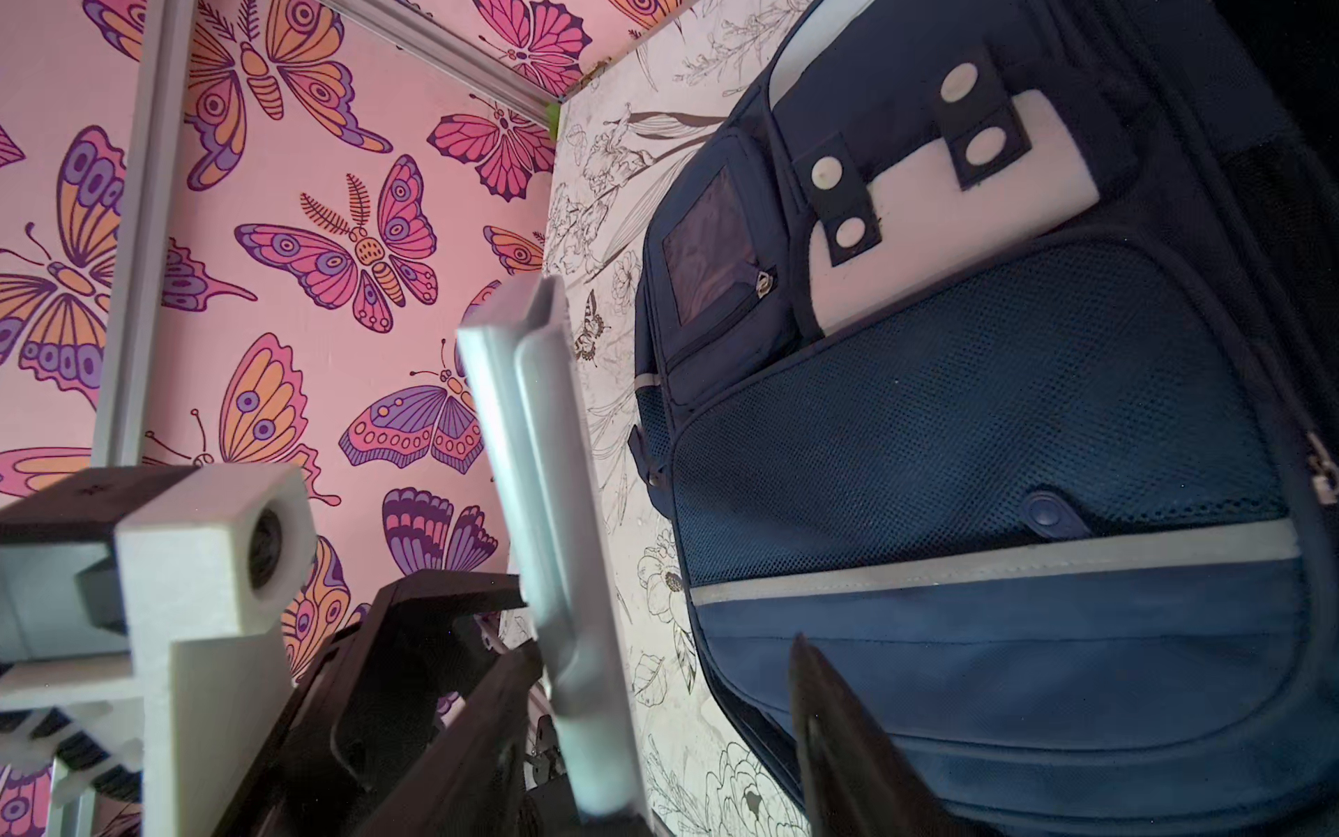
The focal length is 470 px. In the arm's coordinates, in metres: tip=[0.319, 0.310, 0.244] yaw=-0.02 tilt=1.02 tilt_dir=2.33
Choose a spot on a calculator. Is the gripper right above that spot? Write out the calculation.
Calculator: at (537, 508)
Spot straight below the gripper: (925, 598)
Offset right in the image ≈ -0.005 m
Offset up in the image ≈ 0.032 m
Image right, in the arm's axes = (cos(yaw), sin(yaw)) = (cos(-0.02), sin(-0.02)) = (1.000, -0.020)
Image up, in the arm's axes = (-sin(yaw), cos(yaw)) = (0.020, 1.000)
Move = offset right · image right + offset up · image up = -0.005 · (1.000, -0.020) + 0.032 · (0.020, 1.000) = (-0.004, 0.032) m
New position = tip + move = (0.319, 0.310) + (-0.004, 0.032) = (0.315, 0.342) m
Distance to move = √((-0.004)² + 0.032²) = 0.032 m
Lined up (within 0.02 m)? 0.032 ≥ 0.02, so no
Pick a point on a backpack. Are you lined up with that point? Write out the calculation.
Backpack: at (1013, 434)
Spot straight below the gripper: (925, 598)
Offset right in the image ≈ 0.034 m
Offset up in the image ≈ 0.058 m
Image right, in the arm's axes = (cos(yaw), sin(yaw)) = (cos(-0.02), sin(-0.02)) = (1.000, -0.020)
Image up, in the arm's axes = (-sin(yaw), cos(yaw)) = (0.020, 1.000)
Move = offset right · image right + offset up · image up = 0.034 · (1.000, -0.020) + 0.058 · (0.020, 1.000) = (0.035, 0.057) m
New position = tip + move = (0.319, 0.310) + (0.035, 0.057) = (0.354, 0.367) m
Distance to move = √(0.035² + 0.057²) = 0.067 m
Lined up (within 0.02 m)? 0.067 ≥ 0.02, so no
